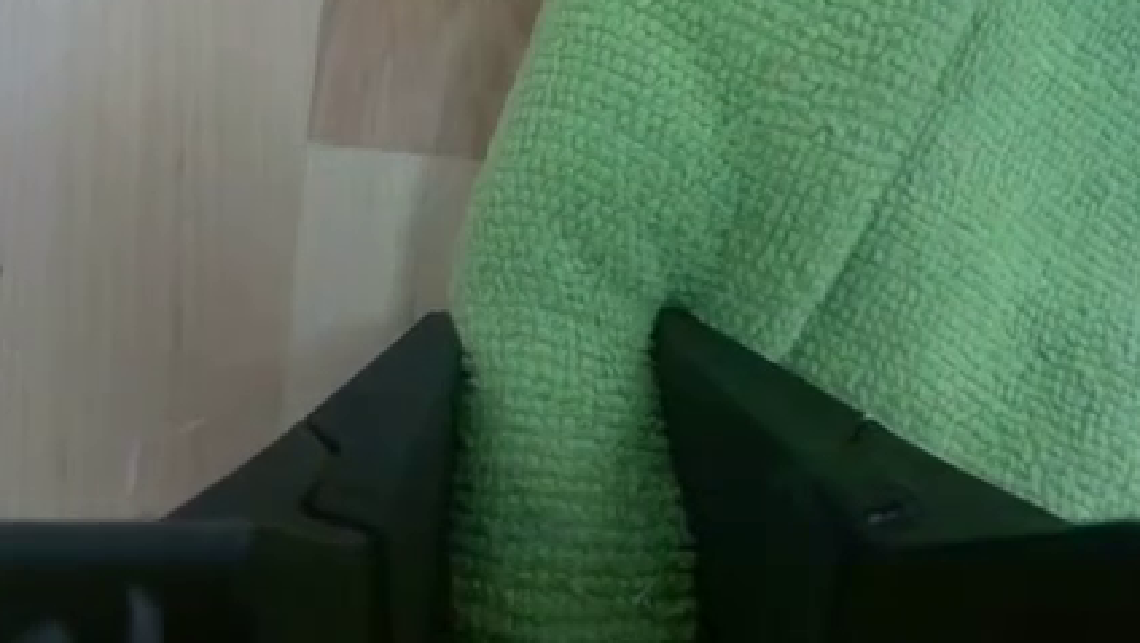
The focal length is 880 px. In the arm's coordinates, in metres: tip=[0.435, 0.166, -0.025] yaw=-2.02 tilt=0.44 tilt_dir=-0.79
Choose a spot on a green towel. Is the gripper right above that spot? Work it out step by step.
Green towel: at (565, 254)
Going straight down, the gripper lands at: (553, 341)
Offset right in the image ~ -0.002 m
Offset up in the image ~ 0.011 m
Image right, in the arm's axes = (cos(yaw), sin(yaw)) = (cos(-2.02), sin(-2.02)) = (-0.434, -0.901)
Image up, in the arm's axes = (-sin(yaw), cos(yaw)) = (0.901, -0.434)
Move = offset right * image right + offset up * image up = -0.002 * (-0.434, -0.901) + 0.011 * (0.901, -0.434) = (0.011, -0.003) m
Goal = tip + move = (0.435, 0.166) + (0.011, -0.003) = (0.446, 0.163) m
Distance to move = sqrt(0.011**2 + (-0.003)**2) = 0.011 m
Lined up (within 0.02 m)? 0.011 < 0.02, so yes
